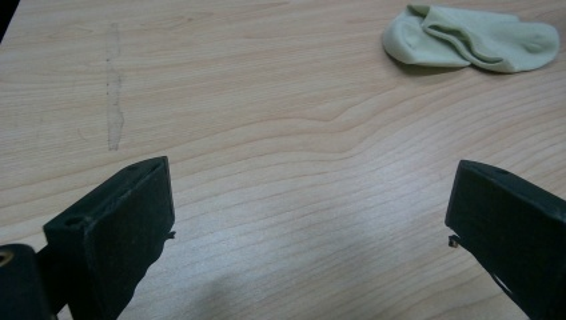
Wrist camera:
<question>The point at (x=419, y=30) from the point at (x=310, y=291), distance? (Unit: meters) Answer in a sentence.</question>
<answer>A straight line from the point at (x=419, y=30) to the point at (x=310, y=291) would be 0.208 m long.</answer>
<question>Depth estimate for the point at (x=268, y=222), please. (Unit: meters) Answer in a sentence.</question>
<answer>From the viewpoint of this photo, the point at (x=268, y=222) is 0.129 m away.</answer>
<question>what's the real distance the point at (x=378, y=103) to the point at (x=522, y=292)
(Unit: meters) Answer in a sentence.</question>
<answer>The point at (x=378, y=103) and the point at (x=522, y=292) are 0.133 m apart.</answer>
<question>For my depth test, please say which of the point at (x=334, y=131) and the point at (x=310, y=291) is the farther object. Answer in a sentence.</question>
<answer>Comparing how far the point at (x=334, y=131) and the point at (x=310, y=291) are from the camera, the farther is the point at (x=334, y=131).</answer>
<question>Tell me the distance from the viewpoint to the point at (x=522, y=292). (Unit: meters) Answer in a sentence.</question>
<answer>In camera coordinates, the point at (x=522, y=292) has a depth of 0.067 m.</answer>
